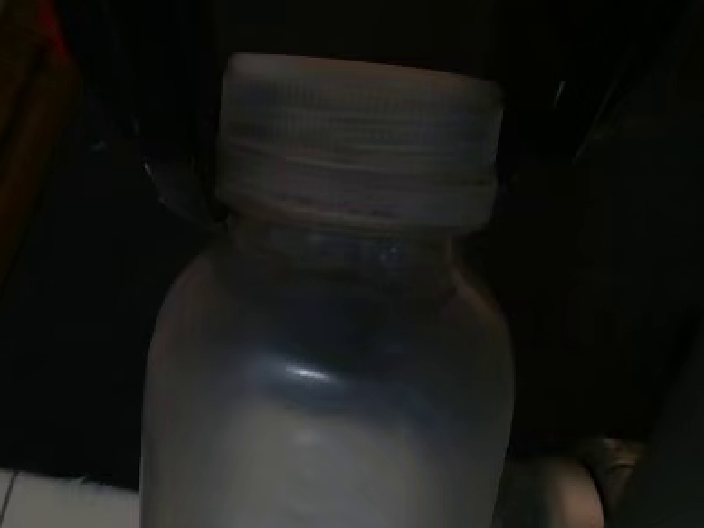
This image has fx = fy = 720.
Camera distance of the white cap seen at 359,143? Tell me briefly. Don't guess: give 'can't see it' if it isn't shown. Approximately 8.3 centimetres.
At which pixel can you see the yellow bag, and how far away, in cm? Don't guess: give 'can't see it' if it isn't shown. can't see it
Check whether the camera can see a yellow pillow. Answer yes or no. No.
